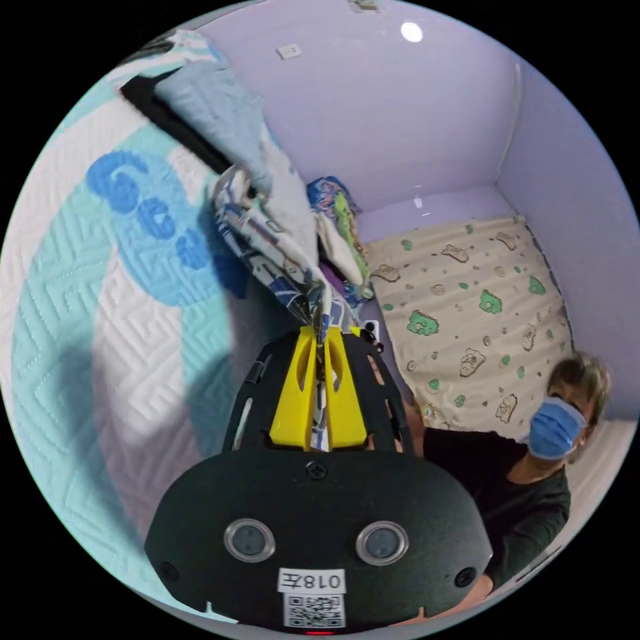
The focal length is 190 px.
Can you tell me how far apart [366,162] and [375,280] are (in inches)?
45.35

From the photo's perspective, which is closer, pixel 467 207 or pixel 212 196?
pixel 212 196

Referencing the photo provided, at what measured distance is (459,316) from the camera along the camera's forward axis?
140.3 centimetres

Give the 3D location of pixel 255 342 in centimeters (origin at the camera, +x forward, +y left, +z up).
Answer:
(27.5, 10.4, -2.4)

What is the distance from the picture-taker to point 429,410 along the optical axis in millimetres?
1302

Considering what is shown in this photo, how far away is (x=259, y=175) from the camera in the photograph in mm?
317

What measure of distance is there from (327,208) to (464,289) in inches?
54.99

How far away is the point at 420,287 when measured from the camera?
60.59 inches

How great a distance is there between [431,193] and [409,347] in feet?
6.325

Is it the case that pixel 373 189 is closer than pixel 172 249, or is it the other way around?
pixel 172 249

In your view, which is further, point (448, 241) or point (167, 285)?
point (448, 241)

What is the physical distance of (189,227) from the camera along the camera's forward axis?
19.5 cm

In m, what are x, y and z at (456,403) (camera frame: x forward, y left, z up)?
(1.302, -1.157, -0.667)

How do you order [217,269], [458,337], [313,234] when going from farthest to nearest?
[458,337], [313,234], [217,269]

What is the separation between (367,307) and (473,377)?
1.196m

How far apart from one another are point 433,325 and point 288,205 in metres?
1.475

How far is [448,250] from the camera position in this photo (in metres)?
1.518

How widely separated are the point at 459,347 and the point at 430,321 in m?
0.355

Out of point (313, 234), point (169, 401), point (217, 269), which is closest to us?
point (169, 401)

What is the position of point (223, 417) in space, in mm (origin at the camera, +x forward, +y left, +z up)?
(171, 108, -98)

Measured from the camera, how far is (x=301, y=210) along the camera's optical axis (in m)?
0.617

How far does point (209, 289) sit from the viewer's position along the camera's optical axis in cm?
21.7

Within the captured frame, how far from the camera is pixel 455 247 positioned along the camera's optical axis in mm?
1498
